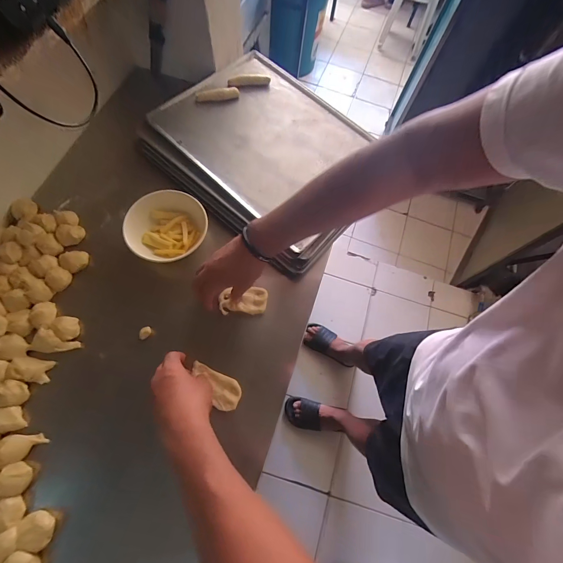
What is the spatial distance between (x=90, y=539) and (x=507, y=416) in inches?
22.10

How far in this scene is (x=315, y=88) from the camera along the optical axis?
212.7 centimetres

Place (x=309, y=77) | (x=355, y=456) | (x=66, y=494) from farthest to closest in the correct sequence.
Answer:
1. (x=309, y=77)
2. (x=355, y=456)
3. (x=66, y=494)

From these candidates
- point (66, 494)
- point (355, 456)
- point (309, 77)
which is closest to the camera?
point (66, 494)

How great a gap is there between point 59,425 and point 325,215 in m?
0.523

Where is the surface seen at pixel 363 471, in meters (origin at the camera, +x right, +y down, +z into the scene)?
(0.324, 0.751, 1.177)

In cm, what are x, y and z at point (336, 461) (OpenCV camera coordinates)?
(22.0, 71.9, 118.7)

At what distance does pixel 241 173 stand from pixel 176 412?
44.6 cm

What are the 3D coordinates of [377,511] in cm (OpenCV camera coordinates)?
(36.2, 86.3, 111.9)

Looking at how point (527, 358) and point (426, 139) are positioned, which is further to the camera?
point (426, 139)

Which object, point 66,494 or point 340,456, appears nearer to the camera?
point 66,494

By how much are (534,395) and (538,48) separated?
1760 mm

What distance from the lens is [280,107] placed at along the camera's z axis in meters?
0.657

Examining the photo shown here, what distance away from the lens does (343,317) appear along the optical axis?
1.394 metres

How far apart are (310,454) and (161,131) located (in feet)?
3.950

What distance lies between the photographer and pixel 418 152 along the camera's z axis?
343 mm

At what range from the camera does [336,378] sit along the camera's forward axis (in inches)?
49.80

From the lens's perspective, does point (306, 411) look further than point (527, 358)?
Yes

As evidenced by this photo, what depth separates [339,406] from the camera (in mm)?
1232

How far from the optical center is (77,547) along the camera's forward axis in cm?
42.0

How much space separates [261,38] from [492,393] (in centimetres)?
197.7

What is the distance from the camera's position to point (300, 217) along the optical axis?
0.428 metres

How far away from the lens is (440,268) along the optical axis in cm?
187.4
